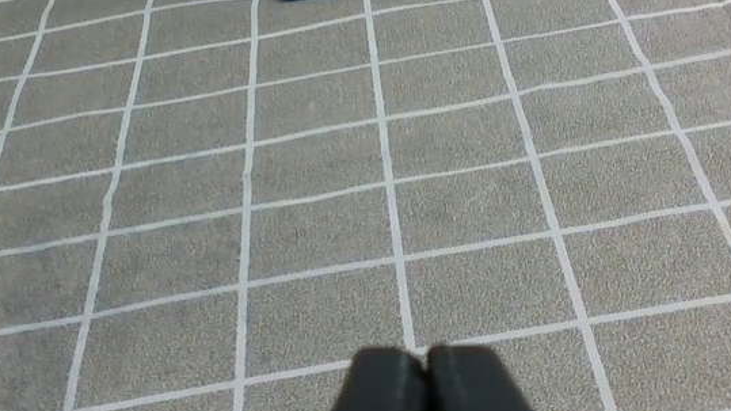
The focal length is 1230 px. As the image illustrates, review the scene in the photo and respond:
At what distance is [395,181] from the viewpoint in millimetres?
406

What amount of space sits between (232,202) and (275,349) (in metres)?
0.075

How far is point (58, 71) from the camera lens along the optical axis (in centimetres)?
50.5

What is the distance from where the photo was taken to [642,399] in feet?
1.033

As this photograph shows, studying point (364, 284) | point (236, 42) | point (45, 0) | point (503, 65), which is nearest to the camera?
point (364, 284)

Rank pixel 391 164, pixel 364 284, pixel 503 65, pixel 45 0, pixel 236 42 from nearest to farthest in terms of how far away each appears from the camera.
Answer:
pixel 364 284
pixel 391 164
pixel 503 65
pixel 236 42
pixel 45 0

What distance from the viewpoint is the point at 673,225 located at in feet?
1.199

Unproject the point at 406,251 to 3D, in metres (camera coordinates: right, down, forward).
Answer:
(0.012, 0.014, 0.376)

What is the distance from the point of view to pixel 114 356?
0.361 m

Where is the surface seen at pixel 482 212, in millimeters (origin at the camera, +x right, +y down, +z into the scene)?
(37, 2, 387)

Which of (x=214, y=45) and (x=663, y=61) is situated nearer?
(x=663, y=61)

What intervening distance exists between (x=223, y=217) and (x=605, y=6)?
0.580 feet

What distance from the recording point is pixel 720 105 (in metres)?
0.411

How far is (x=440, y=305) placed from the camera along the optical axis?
13.96 inches

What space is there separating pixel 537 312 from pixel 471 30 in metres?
0.165

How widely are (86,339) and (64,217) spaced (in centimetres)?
6.6

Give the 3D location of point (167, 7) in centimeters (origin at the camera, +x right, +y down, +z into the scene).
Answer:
(-8.7, -8.7, 53.5)

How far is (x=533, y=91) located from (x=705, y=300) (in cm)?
12.3

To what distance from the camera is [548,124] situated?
0.418 metres

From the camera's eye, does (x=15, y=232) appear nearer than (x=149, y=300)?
No

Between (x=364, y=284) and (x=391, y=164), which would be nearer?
(x=364, y=284)

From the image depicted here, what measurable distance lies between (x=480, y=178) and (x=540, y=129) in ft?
0.108

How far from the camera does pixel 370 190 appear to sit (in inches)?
15.90
